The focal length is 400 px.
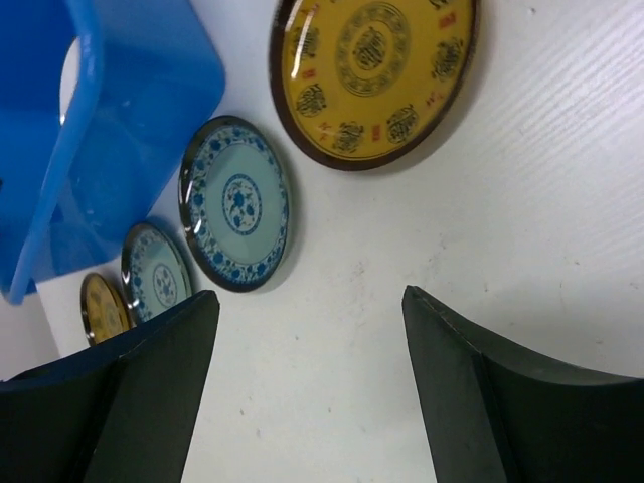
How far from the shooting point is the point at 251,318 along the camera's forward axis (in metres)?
0.369

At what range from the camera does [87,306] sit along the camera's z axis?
0.610 m

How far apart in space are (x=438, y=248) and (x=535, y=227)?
0.055m

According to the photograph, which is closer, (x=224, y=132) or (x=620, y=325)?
(x=620, y=325)

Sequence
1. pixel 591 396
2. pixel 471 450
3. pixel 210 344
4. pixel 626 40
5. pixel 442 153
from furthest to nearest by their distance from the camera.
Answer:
1. pixel 442 153
2. pixel 626 40
3. pixel 210 344
4. pixel 471 450
5. pixel 591 396

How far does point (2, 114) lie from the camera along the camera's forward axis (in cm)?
53.3

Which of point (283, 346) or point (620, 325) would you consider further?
point (283, 346)

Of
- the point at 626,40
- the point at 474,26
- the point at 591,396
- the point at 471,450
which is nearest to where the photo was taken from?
the point at 591,396

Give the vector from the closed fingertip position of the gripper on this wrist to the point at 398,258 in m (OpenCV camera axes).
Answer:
(0.054, -0.010, 0.110)

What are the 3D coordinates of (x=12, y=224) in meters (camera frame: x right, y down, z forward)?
(-0.388, -0.024, 0.489)

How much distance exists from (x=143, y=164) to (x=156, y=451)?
32.9cm

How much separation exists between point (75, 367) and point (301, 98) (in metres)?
0.246

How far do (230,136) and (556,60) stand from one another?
243 millimetres

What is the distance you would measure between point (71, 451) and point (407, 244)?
8.48 inches

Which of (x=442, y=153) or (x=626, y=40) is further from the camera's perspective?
(x=442, y=153)

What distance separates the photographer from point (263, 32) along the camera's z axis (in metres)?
0.309

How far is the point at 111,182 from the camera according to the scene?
1.187 ft

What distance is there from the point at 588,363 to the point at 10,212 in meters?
0.614

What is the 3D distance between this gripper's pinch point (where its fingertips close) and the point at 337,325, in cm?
15.9

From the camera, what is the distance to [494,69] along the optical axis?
0.681 feet

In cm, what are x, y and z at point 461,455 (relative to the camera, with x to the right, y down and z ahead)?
(3.0, 4.6, 8.6)

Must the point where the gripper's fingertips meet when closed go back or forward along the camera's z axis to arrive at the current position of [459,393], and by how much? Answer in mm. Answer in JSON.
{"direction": "back", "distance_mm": 62}

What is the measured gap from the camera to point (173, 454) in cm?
10.4

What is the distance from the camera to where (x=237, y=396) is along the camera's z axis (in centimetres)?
40.1

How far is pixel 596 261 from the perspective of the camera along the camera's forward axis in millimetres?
191

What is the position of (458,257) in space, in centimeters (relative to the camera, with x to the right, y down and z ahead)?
(7.9, 0.7, 23.4)

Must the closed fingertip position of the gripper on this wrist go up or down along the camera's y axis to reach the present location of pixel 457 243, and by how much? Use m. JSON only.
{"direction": "up", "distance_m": 0.020}
